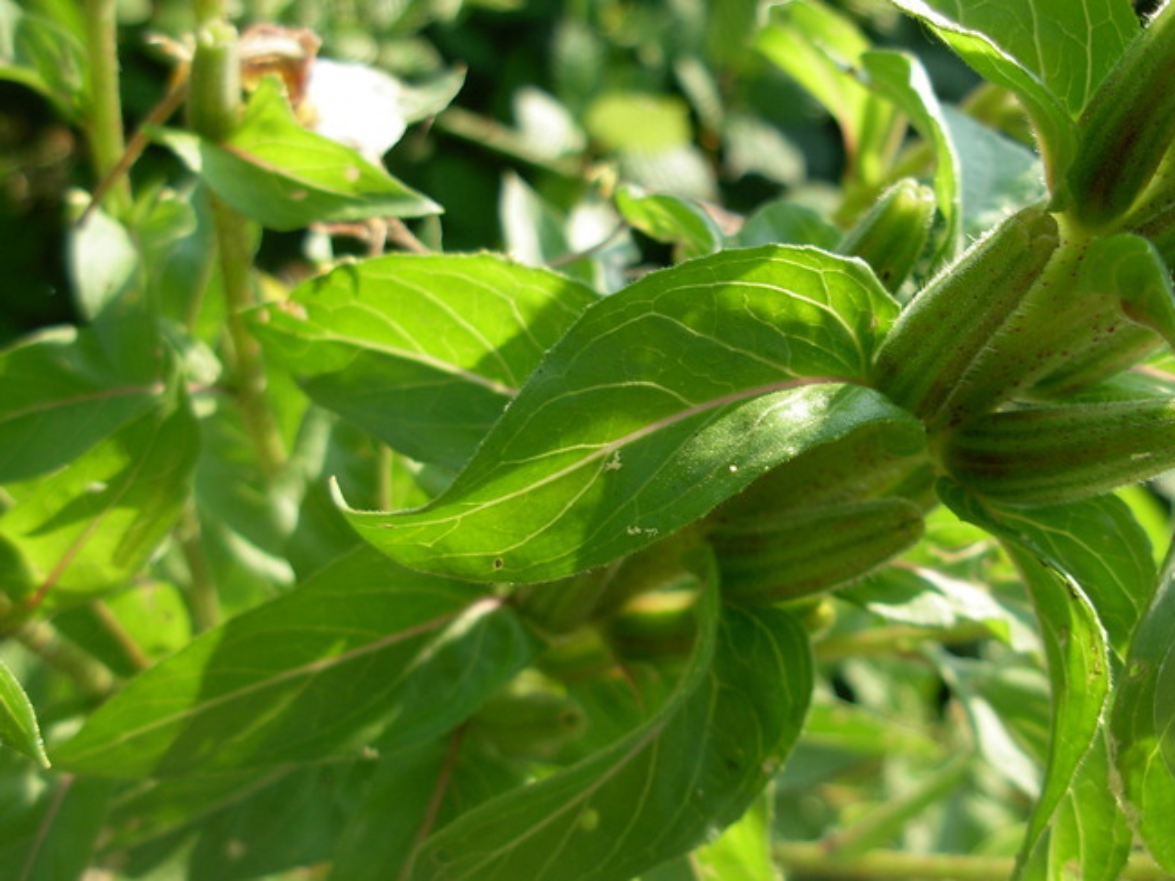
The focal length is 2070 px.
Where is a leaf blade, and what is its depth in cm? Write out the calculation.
Position in the image: (658, 415)
Opposite edges: (402, 561), (880, 290)
Size in the image = √((880 - 402)² + (561 - 290)²) = 549 px
Physical size ≈ 4.8 cm
Distance from the camera = focal length × physical size / size in the image = 2070 × 4.8 / 549 = 18.1 cm
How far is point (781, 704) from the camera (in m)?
0.202
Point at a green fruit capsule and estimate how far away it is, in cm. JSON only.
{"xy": [1155, 87], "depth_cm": 17.6}
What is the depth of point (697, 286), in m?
0.180
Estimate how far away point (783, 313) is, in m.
0.184
